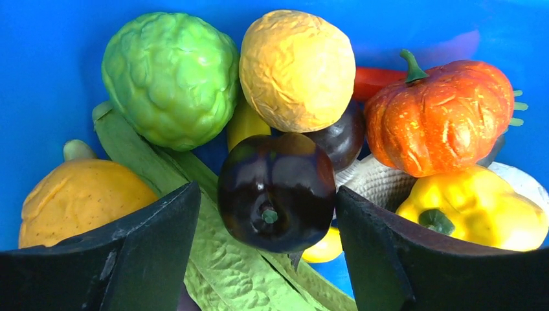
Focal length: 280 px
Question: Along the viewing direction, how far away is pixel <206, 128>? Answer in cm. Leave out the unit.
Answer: 14.3

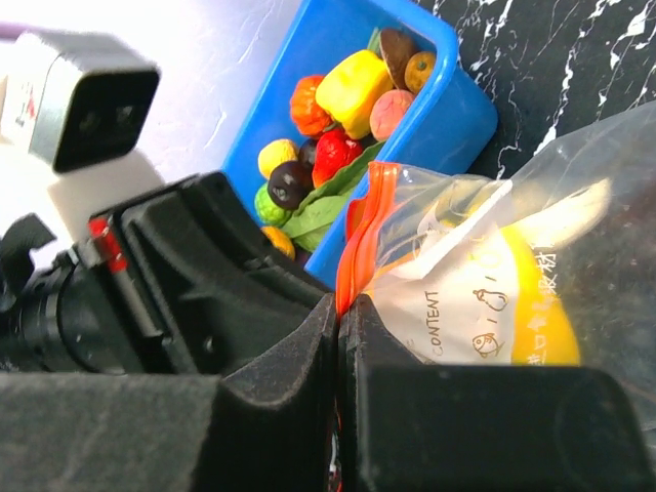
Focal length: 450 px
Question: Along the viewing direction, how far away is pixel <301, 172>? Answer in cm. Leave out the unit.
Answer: 56.7

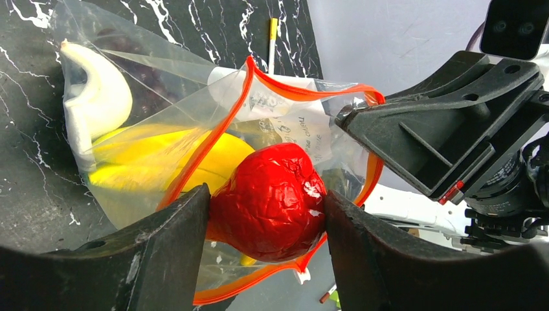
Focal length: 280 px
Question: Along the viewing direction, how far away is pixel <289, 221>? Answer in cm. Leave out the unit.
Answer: 12.2

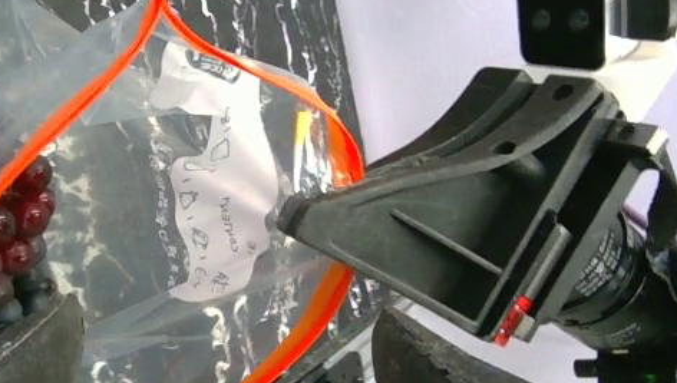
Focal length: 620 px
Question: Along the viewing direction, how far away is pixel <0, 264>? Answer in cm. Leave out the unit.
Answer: 26.3

